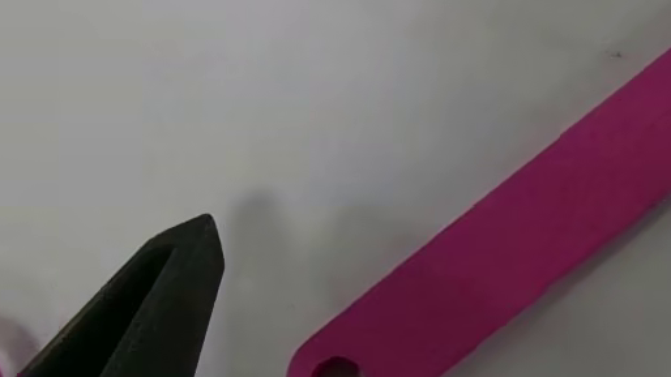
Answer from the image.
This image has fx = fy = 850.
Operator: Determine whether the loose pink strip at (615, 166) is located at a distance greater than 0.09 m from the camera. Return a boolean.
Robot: True
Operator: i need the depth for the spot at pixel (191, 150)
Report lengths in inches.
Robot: 6.1 in
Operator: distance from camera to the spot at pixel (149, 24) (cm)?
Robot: 16.0 cm
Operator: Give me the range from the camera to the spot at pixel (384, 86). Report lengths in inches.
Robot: 5.9 in
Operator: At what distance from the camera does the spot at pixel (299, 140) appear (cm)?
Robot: 15.0 cm
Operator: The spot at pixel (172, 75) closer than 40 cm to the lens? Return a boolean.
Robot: True
